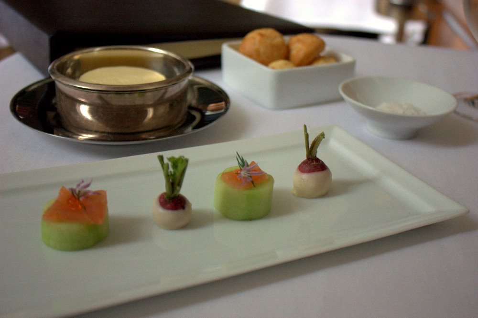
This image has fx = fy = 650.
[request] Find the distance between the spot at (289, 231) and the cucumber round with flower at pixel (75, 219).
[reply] around 11 centimetres
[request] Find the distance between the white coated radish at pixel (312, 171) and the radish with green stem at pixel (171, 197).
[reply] around 9 centimetres
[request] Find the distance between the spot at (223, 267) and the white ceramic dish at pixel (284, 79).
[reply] around 22 centimetres
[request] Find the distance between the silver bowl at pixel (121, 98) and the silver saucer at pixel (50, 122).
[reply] around 6 centimetres
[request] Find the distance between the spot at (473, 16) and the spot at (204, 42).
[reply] around 23 centimetres
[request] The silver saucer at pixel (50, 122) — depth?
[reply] around 44 centimetres
